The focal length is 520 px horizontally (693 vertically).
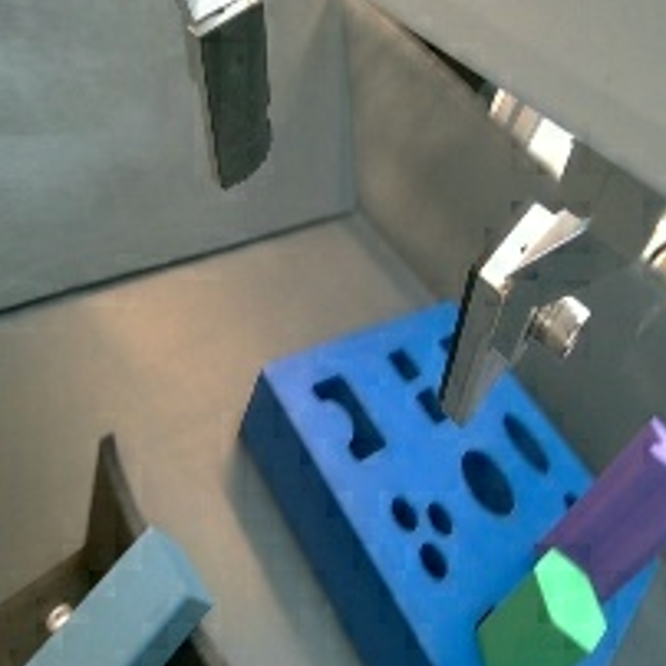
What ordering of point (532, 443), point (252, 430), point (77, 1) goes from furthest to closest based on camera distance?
1. point (532, 443)
2. point (77, 1)
3. point (252, 430)

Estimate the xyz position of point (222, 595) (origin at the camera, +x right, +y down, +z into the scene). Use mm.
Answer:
(-63, 112, 286)

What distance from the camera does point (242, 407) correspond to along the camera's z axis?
1.222 ft

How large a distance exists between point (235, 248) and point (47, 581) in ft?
0.929

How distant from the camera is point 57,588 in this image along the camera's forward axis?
24.4 centimetres

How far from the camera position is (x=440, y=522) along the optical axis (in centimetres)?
33.2

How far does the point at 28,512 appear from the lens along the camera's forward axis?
0.265 metres

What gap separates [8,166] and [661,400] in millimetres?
553

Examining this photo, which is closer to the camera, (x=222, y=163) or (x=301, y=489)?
(x=222, y=163)

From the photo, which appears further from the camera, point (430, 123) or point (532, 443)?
point (430, 123)

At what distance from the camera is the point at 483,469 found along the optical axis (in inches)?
15.32

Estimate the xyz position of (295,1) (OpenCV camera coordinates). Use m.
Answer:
(-0.040, -0.262, 0.548)

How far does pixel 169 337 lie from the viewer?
380 millimetres

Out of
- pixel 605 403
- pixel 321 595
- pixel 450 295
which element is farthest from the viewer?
pixel 450 295

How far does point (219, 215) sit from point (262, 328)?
3.67 inches

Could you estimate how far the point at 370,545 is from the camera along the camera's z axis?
0.286 metres

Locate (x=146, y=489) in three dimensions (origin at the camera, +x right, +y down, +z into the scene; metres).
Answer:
(-0.112, 0.071, 0.302)

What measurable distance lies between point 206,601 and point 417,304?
0.403 meters

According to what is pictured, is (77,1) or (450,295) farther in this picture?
(450,295)

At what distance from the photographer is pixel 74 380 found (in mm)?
323

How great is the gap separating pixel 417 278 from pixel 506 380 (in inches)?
6.53

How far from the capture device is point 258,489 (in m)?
0.337

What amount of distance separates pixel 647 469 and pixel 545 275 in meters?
0.221
